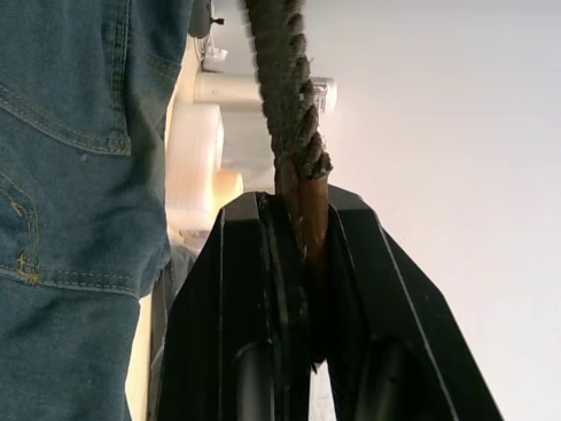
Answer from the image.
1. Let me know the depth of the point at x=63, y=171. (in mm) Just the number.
254
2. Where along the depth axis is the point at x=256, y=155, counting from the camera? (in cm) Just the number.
67.2
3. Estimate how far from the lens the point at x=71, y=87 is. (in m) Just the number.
0.263
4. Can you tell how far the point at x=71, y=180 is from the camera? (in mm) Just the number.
262
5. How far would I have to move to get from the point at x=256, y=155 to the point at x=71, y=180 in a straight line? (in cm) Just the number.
42.5
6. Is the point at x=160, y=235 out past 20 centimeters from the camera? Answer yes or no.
yes
